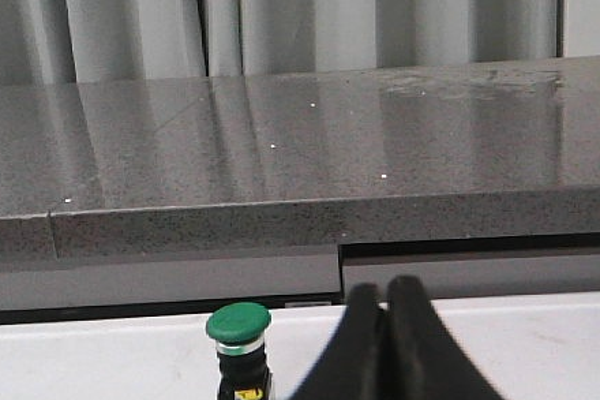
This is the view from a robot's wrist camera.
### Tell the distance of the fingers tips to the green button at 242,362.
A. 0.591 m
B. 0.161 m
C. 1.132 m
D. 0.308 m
D

